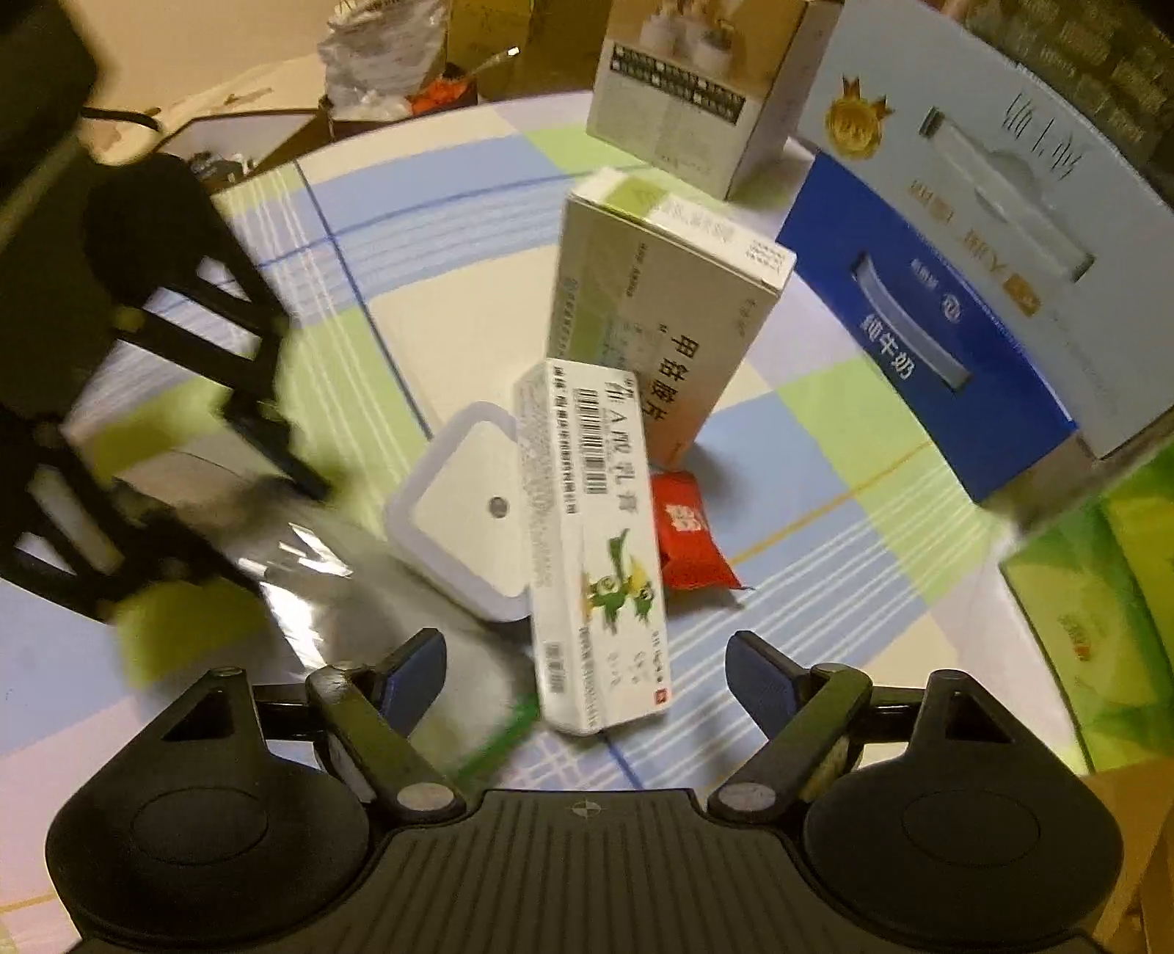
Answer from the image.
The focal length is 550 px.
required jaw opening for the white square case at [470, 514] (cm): 4.7
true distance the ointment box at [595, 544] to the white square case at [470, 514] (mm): 44
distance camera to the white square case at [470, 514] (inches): 7.3
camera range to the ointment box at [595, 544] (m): 0.179
